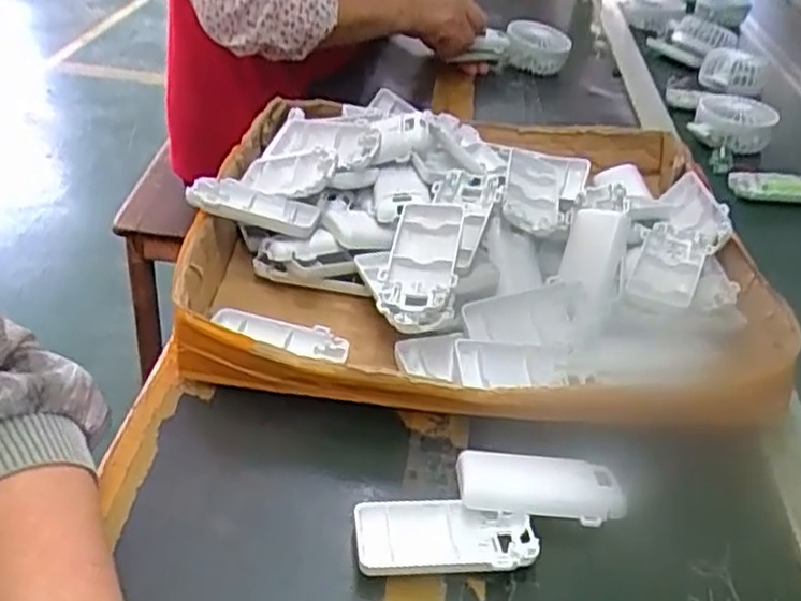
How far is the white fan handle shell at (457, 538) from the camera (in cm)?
41.0
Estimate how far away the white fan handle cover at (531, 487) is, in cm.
44.1
